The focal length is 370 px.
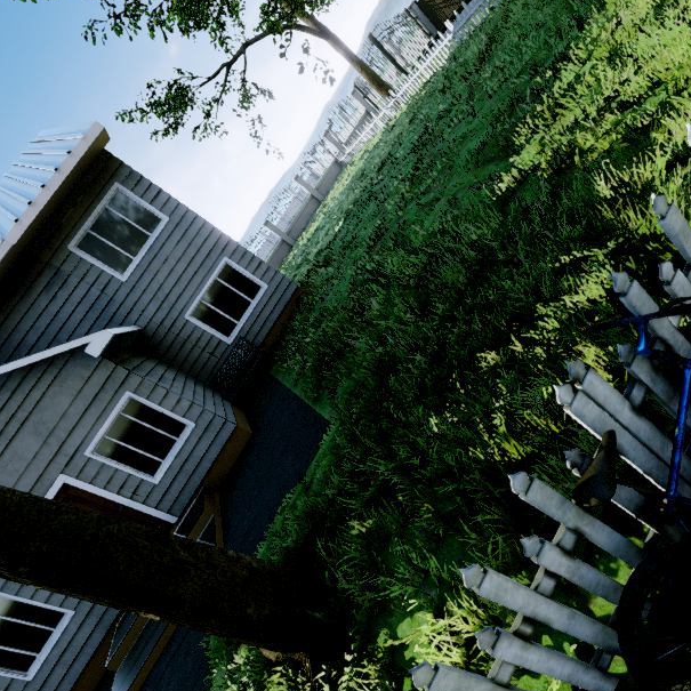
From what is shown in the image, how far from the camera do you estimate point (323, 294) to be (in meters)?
9.62

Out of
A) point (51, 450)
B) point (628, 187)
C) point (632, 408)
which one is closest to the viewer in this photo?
point (632, 408)

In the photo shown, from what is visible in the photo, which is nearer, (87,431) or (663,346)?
(663,346)

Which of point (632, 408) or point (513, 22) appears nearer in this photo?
point (632, 408)

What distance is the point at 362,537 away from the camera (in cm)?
335

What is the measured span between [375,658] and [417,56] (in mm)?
30883

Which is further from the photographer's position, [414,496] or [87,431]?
[87,431]

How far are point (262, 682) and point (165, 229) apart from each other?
9555mm

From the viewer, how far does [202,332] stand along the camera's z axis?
32.9 feet

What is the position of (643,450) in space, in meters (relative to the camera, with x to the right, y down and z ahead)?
(1.28, 0.45, 1.56)

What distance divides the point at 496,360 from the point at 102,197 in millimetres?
10061

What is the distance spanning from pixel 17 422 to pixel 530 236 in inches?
325

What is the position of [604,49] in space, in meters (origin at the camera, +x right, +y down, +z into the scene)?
(3.22, -3.67, 4.59)

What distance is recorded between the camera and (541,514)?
7.40 feet

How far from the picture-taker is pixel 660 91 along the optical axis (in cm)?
340

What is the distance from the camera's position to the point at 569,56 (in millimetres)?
4888

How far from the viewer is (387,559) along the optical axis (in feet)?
9.81

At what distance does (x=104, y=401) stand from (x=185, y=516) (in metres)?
2.75

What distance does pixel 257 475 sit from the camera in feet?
20.7

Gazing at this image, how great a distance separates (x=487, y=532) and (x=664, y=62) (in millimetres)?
4574

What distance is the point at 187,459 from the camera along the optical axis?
24.0ft

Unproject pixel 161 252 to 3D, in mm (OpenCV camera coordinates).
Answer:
(-4781, -2398, 9543)

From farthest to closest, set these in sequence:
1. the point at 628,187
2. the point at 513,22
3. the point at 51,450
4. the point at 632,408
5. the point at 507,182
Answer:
the point at 513,22
the point at 51,450
the point at 507,182
the point at 628,187
the point at 632,408
